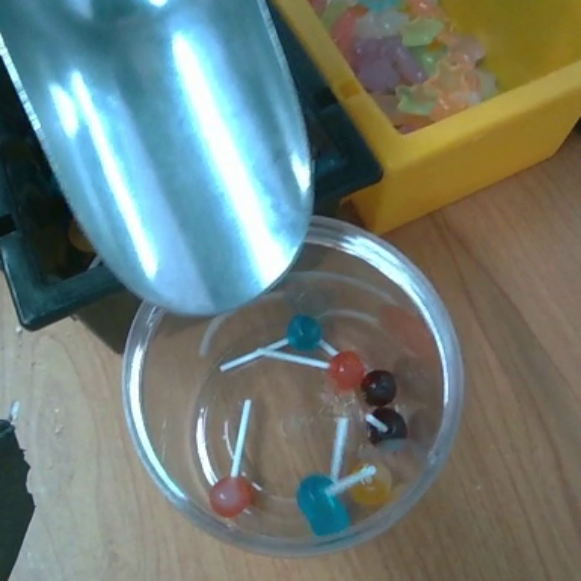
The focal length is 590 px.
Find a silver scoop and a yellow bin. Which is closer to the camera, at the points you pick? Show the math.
Silver scoop: pixel (122, 5), depth ≈ 14.2 cm
Yellow bin: pixel (559, 32), depth ≈ 24.8 cm
Depths: 14.2 < 24.8
Closer: silver scoop
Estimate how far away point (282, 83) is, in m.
0.141
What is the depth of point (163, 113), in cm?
14.4
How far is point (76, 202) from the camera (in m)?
0.133
